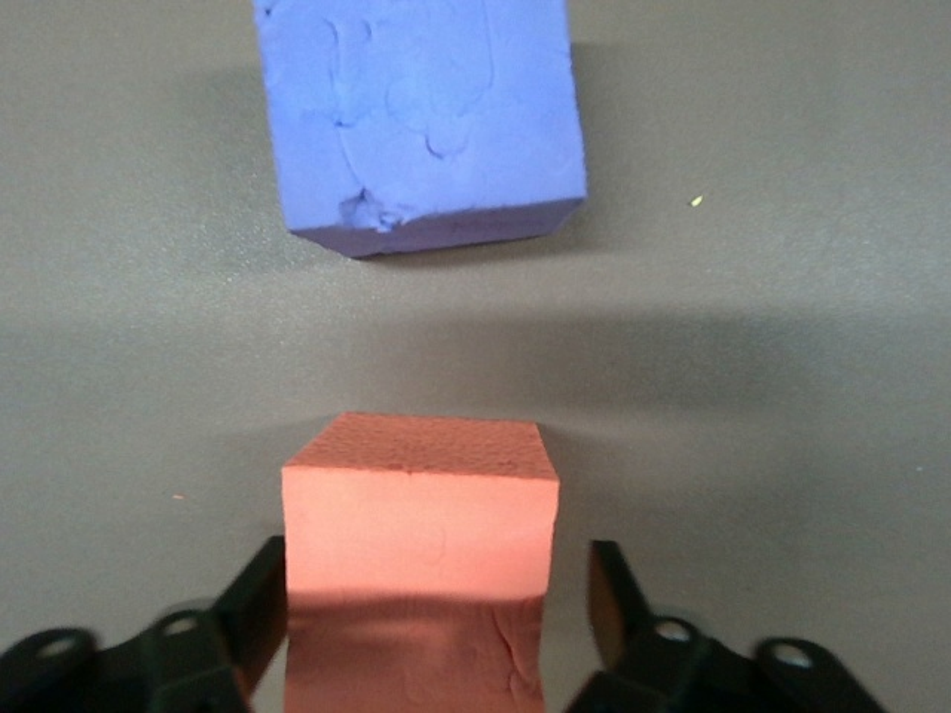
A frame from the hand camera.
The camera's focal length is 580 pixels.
Question: What's the spacing between the jaw tips and the purple-blue block @ x=427, y=129 (m)?
Answer: 0.120

Question: Figure out if the end effector must move up or down in its own image frame to point at the orange block @ x=421, y=519.
Answer: up

Question: How far should the hand move laterally to line up with the orange block @ x=421, y=519 (m)?
Answer: left 0.002

